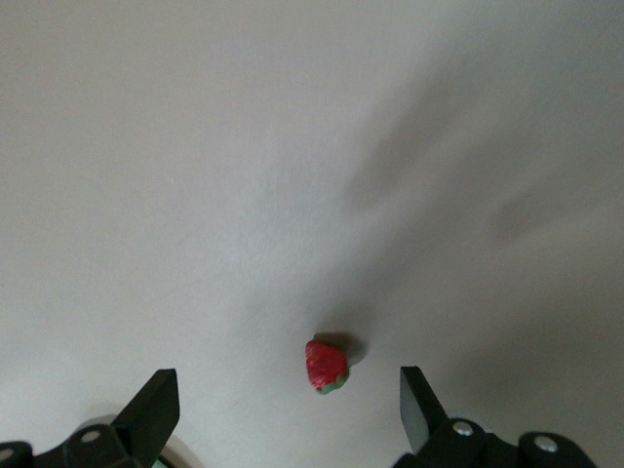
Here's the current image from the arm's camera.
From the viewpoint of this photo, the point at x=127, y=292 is 33.0 centimetres away.
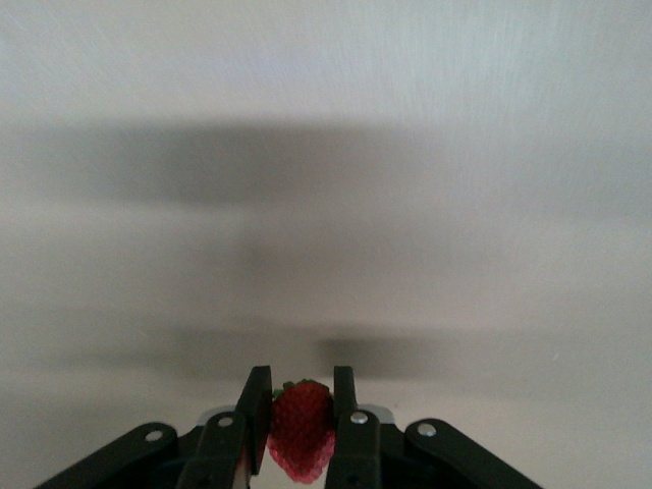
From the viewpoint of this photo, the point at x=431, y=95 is 14.2 centimetres away.
